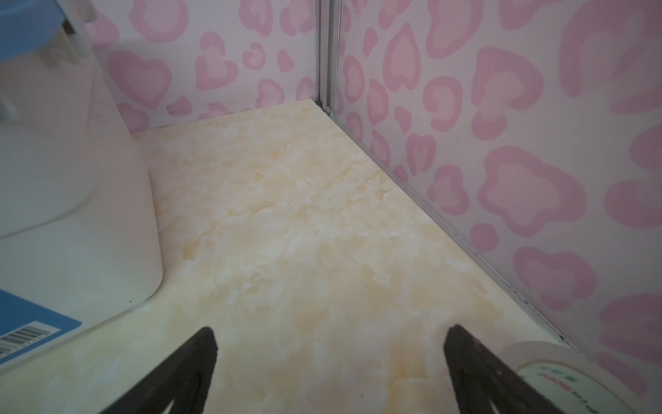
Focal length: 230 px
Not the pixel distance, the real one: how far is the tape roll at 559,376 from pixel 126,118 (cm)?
54.9 centimeters
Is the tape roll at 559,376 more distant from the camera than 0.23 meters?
nope
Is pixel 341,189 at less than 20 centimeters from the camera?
nope
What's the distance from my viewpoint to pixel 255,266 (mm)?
212 millimeters
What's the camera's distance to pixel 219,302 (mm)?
190 millimeters
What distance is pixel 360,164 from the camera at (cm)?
31.8 centimeters
